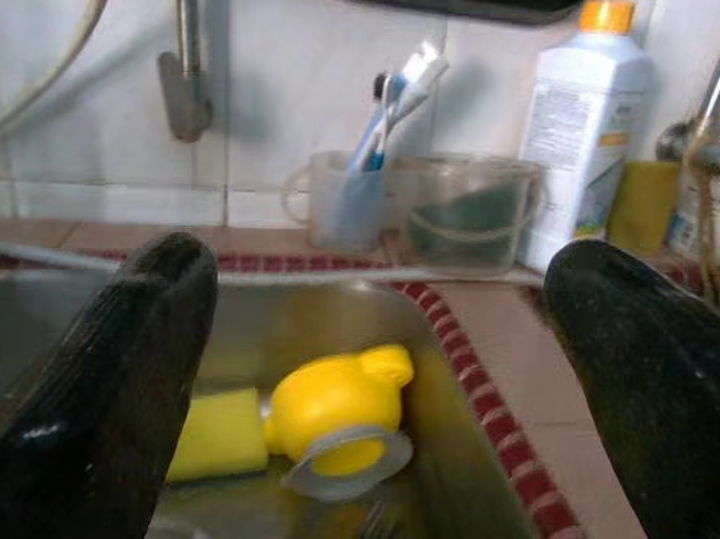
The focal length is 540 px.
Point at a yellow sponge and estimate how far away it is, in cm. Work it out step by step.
Position in the image: (221, 443)
Edge pixels: (206, 395), (219, 475)
Size in the image = sqrt((219 - 206)^2 + (475 - 395)^2) = 81 px
True size: about 6.6 cm
Depth = focal length * true size / size in the image = 540 * 6.6 / 81 = 44.0 cm
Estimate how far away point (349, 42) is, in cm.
45.8
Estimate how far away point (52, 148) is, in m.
0.456
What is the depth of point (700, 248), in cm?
51.8
